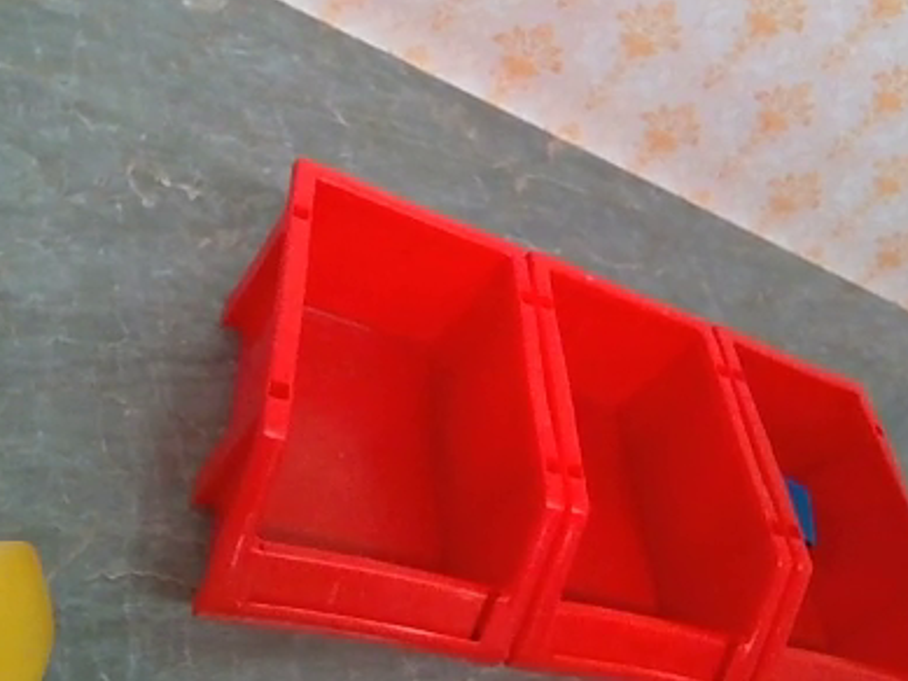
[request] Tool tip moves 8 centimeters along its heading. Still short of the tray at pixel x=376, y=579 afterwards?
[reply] yes
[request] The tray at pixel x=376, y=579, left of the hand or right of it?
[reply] left
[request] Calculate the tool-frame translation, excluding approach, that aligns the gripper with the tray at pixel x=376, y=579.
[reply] 3.9 centimeters left / 17.2 centimeters down
